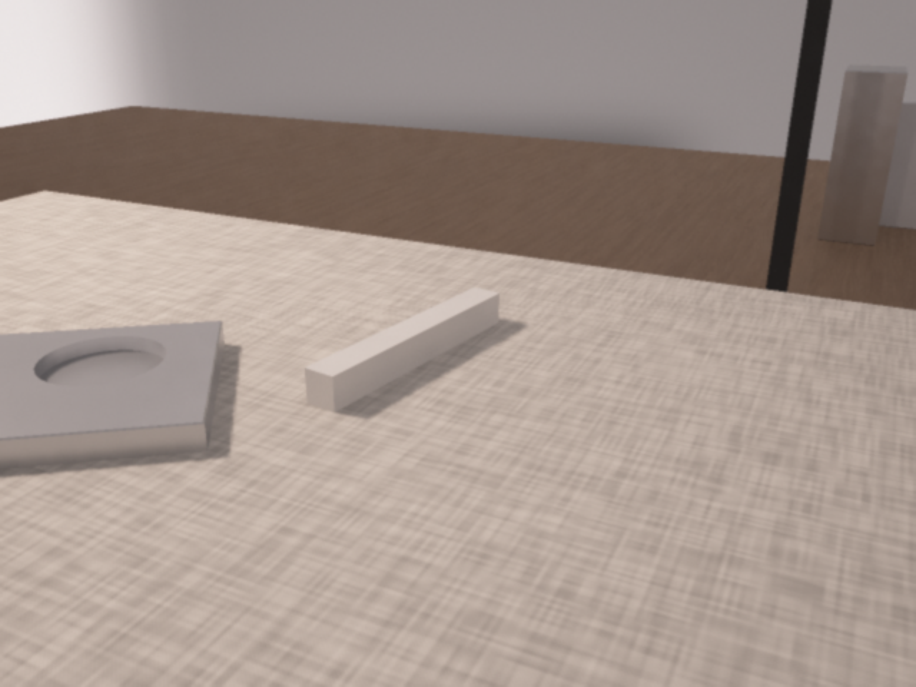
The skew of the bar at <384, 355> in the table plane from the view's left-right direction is 55 degrees.
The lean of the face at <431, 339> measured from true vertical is 0 degrees.
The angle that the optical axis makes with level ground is 23 degrees.
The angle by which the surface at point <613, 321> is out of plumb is 90 degrees.
